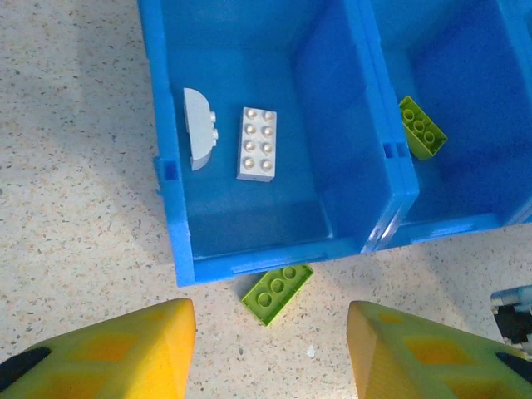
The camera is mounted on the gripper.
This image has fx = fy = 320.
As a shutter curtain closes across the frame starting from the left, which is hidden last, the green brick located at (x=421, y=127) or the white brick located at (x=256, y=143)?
the green brick

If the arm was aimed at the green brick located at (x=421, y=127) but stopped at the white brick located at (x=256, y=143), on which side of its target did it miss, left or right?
left

